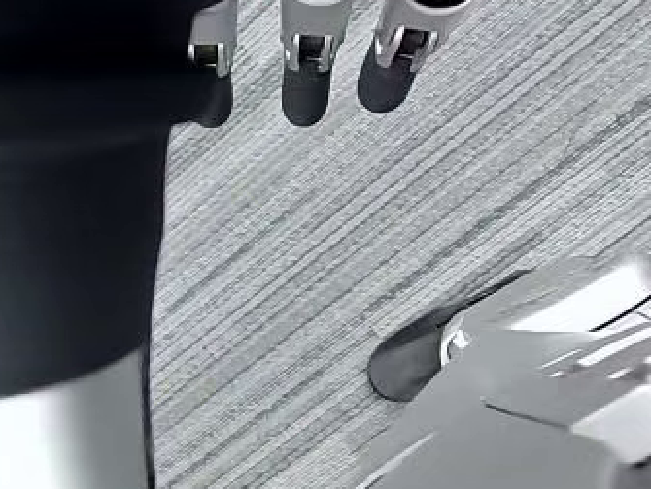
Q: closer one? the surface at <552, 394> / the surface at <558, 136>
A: The surface at <552, 394>
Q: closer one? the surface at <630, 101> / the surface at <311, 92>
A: The surface at <311, 92>
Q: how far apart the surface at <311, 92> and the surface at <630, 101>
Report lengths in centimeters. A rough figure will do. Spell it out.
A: Forty-nine centimetres
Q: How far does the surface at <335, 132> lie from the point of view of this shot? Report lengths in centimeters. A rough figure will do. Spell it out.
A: Sixty-four centimetres
